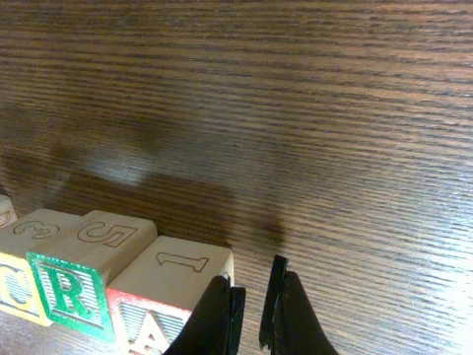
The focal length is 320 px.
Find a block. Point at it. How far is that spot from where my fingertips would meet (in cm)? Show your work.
Where the fingertips would meet: pixel (233, 294), depth: about 9.5 cm
Block: pixel (156, 290), depth: about 9.4 cm
Forward = object depth - fingertip depth = 9.4 - 9.5 = -0.1 cm
Right of the fingertips: about -2.3 cm
Down from the fingertips: about -0.1 cm
Distance = sqrt(forward^2 + right^2 + down^2) = sqrt((-0.1)^2 + (-2.3)^2 + (-0.1)^2) = 2.3 cm
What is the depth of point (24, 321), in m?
0.183
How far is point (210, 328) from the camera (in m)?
0.061
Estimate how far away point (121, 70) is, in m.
0.102
